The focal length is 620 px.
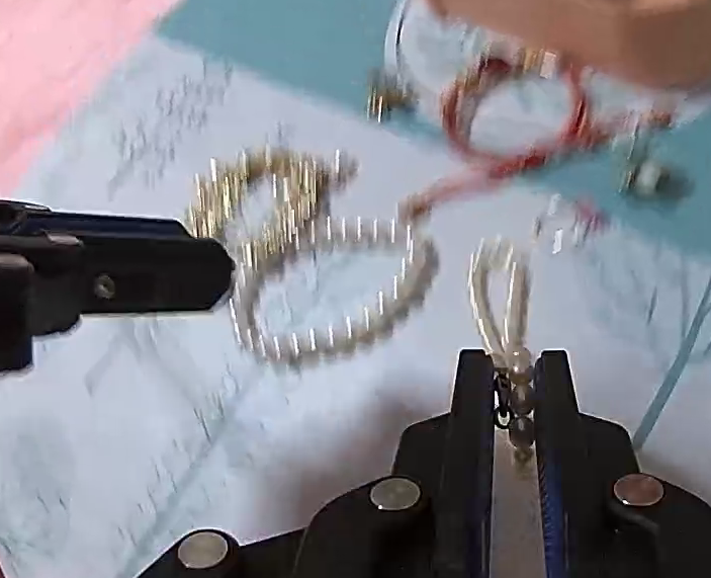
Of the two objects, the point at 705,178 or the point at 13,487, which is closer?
the point at 705,178

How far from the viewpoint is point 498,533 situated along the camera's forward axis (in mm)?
175

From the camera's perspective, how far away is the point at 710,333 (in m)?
0.171

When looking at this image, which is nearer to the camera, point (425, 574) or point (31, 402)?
point (425, 574)

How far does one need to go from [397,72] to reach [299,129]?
0.188 ft

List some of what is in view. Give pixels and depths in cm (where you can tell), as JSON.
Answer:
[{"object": "pink quilt", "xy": [6, 53], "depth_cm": 112.1}, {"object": "pearl bracelet", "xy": [330, 285]}, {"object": "long pearl necklace", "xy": [502, 297]}]

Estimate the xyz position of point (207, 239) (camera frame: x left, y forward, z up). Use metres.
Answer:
(0.040, 0.162, 0.012)

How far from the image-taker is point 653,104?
22.0 cm

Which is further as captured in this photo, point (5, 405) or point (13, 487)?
point (5, 405)

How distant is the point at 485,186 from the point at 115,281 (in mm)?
152

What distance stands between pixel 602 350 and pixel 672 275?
0.035 m

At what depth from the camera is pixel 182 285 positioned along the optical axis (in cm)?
15.8

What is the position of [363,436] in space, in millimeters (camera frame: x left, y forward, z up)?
(-1, 211, -51)

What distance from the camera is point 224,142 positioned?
0.333 metres

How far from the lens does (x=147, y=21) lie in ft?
2.676

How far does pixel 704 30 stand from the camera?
0.633 ft

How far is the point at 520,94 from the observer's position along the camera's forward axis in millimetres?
254

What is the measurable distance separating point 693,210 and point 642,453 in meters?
0.089
